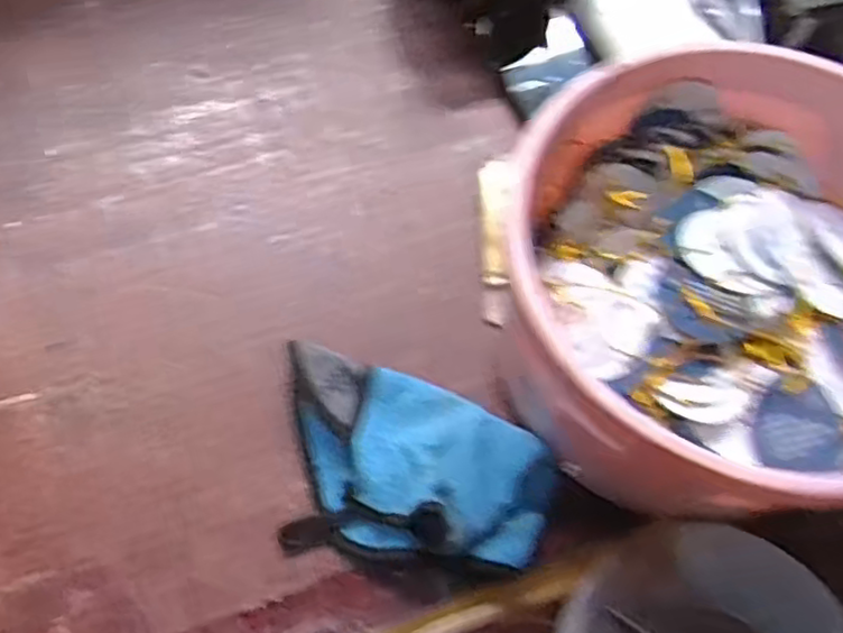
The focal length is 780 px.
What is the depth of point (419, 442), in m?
0.395
